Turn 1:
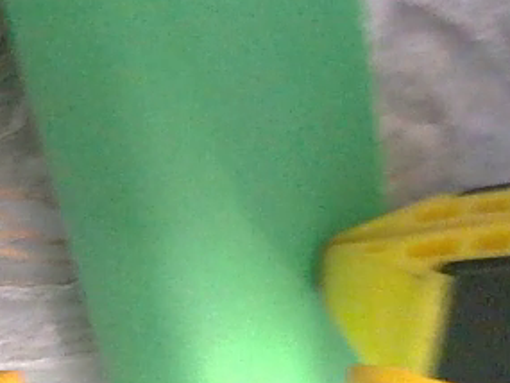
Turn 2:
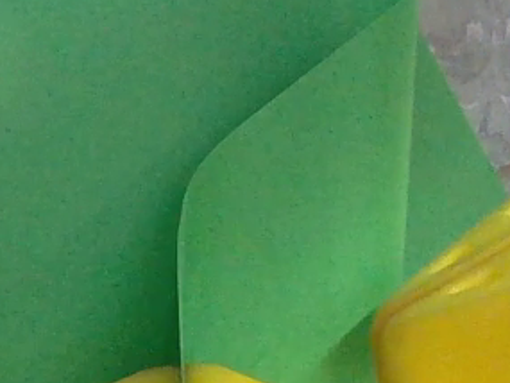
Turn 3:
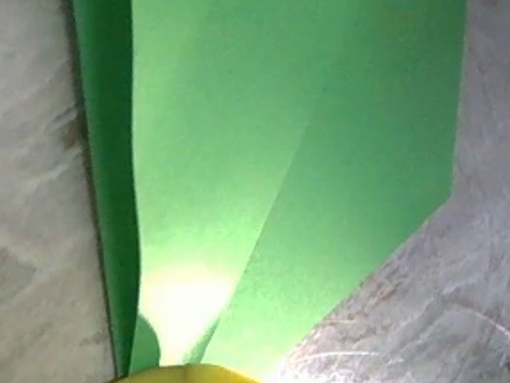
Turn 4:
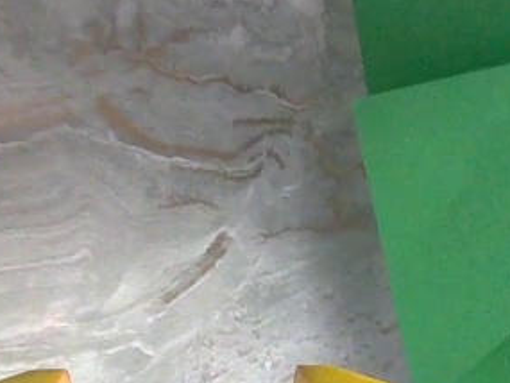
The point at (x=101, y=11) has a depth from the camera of 139 mm.
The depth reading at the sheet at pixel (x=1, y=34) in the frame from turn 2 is 87 mm.
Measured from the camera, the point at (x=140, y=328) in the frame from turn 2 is 95 mm away.
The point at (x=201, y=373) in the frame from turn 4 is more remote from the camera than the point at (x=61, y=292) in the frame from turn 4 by 33 mm.
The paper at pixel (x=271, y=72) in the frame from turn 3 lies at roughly 94 mm from the camera.
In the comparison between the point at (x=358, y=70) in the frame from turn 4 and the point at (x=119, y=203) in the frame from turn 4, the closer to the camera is the point at (x=119, y=203) in the frame from turn 4.
